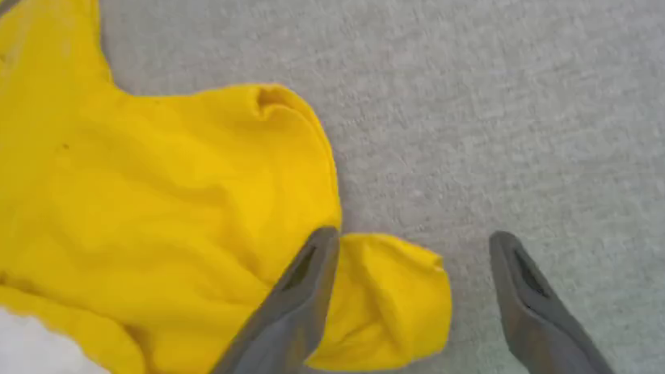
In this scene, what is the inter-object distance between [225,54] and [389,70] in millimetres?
63

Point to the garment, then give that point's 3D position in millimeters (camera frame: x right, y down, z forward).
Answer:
[189,181], at (-46, -2, 140)

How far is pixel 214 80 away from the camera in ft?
0.520

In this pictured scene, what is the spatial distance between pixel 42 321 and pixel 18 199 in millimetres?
47

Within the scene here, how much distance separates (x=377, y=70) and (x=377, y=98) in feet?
0.034

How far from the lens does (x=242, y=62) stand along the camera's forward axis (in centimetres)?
15.7

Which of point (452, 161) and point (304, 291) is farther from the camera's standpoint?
point (452, 161)

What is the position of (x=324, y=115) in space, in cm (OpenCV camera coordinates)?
(-0.2, -2.6, 14.6)

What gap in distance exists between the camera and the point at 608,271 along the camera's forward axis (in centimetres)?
11.2

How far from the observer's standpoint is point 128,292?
0.139 metres

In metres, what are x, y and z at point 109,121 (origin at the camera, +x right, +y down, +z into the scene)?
(-0.078, -0.023, 0.154)

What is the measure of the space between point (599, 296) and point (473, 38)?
0.096 metres

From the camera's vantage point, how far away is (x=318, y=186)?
128 mm

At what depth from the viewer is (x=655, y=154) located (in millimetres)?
113

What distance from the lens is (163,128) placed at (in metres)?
0.148

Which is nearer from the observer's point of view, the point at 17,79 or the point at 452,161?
the point at 452,161

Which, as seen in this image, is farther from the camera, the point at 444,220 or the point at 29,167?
the point at 29,167

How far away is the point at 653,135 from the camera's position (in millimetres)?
114
